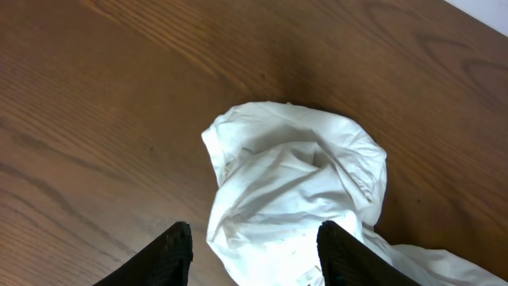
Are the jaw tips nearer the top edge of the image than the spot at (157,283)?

Yes.

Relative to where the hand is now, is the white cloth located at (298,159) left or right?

Right.

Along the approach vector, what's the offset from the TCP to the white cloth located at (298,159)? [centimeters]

~16.4 centimeters.

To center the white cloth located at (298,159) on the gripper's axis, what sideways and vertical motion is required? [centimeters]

4.5 centimeters to the right, 6.1 centimeters down.

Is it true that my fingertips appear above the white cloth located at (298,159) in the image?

No.

